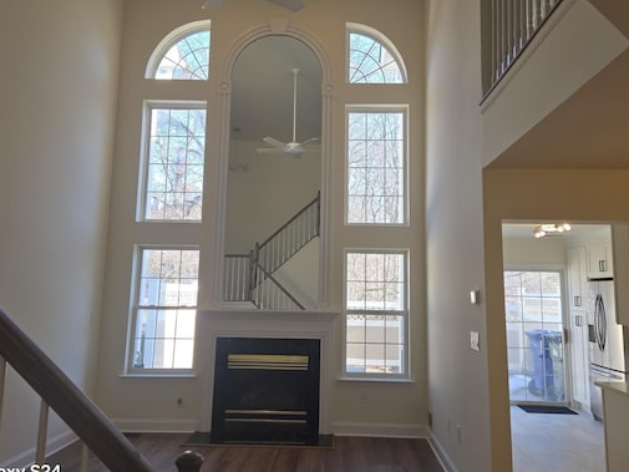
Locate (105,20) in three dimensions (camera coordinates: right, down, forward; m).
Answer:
(-2.64, -2.73, 6.09)

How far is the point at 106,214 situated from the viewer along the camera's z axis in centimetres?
627

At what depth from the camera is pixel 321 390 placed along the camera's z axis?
19.3ft

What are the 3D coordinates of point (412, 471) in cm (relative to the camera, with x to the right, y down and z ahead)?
(96, 227, 469)

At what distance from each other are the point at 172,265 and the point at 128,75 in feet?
8.71

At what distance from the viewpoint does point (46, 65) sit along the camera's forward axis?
4850mm

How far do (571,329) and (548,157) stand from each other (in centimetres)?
577

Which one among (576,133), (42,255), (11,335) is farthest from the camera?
(42,255)

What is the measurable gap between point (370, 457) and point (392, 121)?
13.7 feet

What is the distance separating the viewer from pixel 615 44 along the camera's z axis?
1728 millimetres

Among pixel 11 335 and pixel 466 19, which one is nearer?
pixel 11 335

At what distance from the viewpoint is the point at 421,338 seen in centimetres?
600

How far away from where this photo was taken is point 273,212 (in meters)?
10.7

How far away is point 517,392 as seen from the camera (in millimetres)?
7919

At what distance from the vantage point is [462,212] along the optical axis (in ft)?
13.5

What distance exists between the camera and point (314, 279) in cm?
866

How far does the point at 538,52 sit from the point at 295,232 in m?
7.23

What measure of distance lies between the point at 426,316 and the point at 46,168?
455cm

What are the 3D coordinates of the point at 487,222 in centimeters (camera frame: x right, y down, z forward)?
(126, -10, 344)

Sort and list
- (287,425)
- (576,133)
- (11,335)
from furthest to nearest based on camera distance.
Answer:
(287,425) → (576,133) → (11,335)

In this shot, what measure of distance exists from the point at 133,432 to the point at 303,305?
11.8 ft

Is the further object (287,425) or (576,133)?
(287,425)
